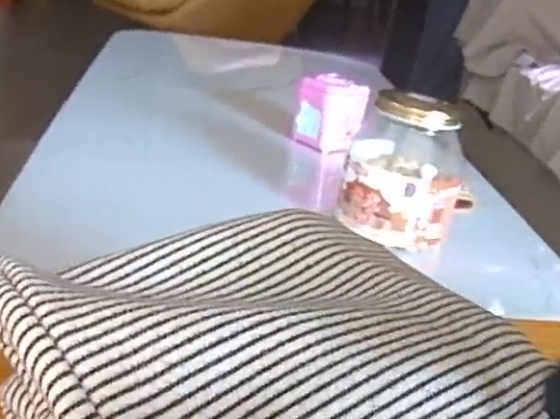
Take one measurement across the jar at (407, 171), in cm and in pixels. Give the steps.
Actual size ~ 11.3 cm
Opposite edges: (350, 152), (461, 189)
Apparent size = sqrt((461 - 350)**2 + (189 - 152)**2) = 117 px
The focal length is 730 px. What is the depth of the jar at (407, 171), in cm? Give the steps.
Distance = focal length * actual size / apparent size = 730 * 11.3 / 117 = 70.5 cm
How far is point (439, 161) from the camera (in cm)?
68.7
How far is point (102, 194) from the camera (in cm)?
68.7
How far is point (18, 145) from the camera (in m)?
1.887
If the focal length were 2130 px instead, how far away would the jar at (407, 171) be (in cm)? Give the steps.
Distance = focal length * actual size / apparent size = 2130 * 11.3 / 117 = 205.7 cm
